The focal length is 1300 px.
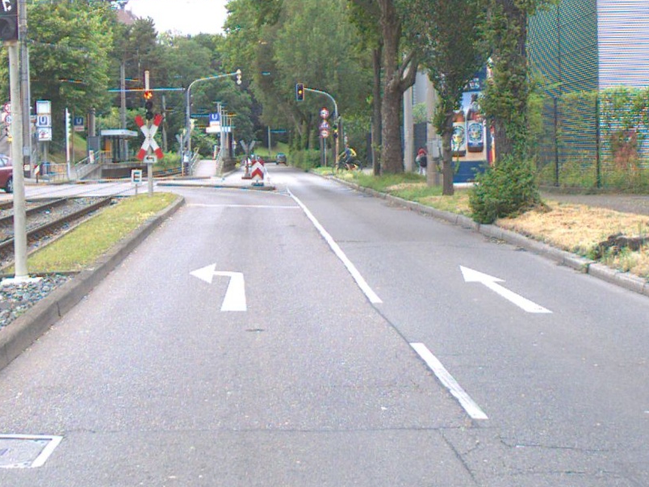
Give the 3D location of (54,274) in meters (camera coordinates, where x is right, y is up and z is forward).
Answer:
(-3.11, -0.35, 14.92)

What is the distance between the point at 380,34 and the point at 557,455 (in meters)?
45.7

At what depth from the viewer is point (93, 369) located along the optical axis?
30.3ft

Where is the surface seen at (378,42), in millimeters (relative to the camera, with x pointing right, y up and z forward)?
(2244, 7927, 53798)

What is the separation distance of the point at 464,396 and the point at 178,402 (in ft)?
5.86

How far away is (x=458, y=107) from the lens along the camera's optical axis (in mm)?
34566

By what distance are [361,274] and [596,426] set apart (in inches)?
358

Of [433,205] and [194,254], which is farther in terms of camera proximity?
[433,205]

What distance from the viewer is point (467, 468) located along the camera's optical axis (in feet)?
21.0

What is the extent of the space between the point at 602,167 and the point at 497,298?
2427 cm

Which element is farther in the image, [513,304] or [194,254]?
[194,254]

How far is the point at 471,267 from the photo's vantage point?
57.6 ft

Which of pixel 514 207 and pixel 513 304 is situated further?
pixel 514 207

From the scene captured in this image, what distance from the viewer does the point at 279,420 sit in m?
7.56

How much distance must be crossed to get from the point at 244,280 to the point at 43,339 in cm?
510

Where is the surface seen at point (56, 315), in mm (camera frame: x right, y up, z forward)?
(-2380, -610, 11555)

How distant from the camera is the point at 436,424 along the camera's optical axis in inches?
296

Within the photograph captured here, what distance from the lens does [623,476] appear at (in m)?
6.52

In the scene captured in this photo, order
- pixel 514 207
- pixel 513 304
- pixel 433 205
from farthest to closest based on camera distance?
1. pixel 433 205
2. pixel 514 207
3. pixel 513 304

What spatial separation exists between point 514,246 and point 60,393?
1365 cm

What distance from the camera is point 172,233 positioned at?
23.2 metres

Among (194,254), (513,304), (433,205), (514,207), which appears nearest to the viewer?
(513,304)

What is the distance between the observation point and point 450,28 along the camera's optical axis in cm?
3337
